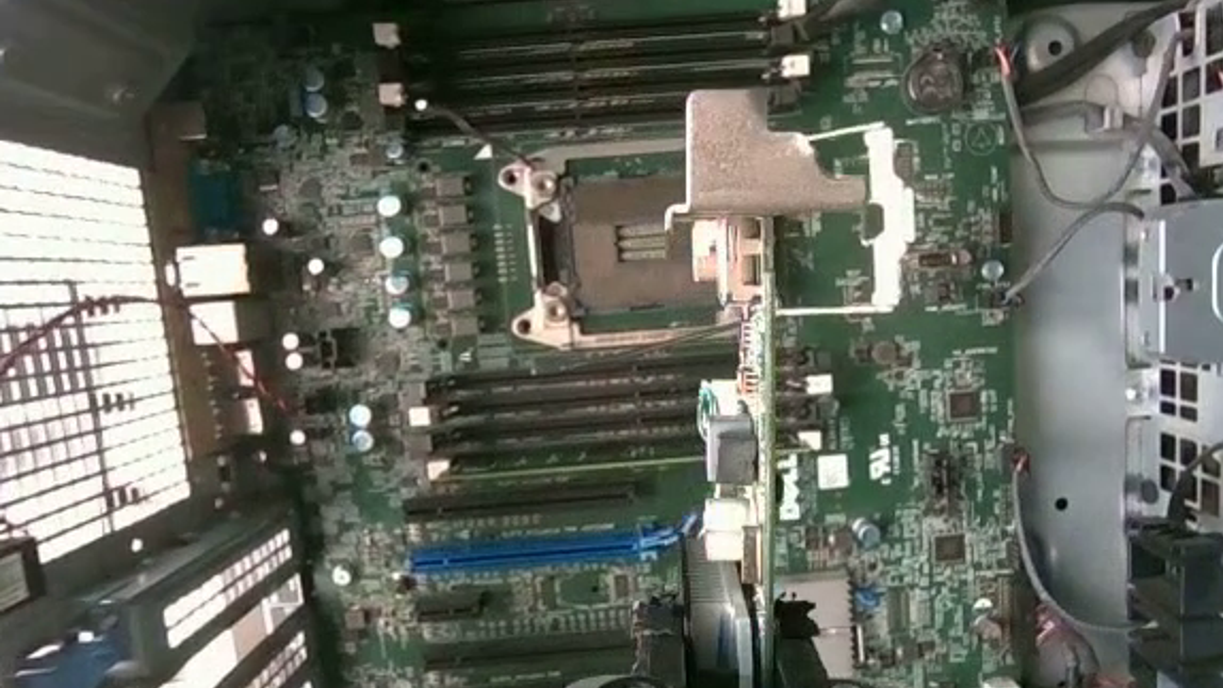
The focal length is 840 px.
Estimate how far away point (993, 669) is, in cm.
34.6
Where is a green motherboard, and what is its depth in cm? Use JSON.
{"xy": [484, 444], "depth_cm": 32.2}
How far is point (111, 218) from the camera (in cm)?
26.0
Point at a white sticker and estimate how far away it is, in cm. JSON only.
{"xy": [832, 469], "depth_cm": 33.2}
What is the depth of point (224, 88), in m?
0.307
